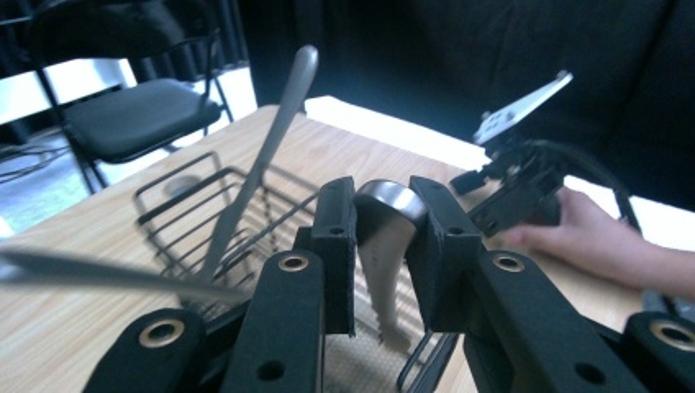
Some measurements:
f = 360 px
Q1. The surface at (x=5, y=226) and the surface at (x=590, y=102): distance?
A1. 200.9cm

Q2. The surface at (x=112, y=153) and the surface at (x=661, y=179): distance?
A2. 149.7cm

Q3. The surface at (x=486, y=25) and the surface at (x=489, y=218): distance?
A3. 97.6cm

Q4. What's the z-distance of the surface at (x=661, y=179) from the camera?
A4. 100.8cm

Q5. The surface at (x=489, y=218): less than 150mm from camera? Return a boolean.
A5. False

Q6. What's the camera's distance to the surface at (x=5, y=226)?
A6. 129.6cm

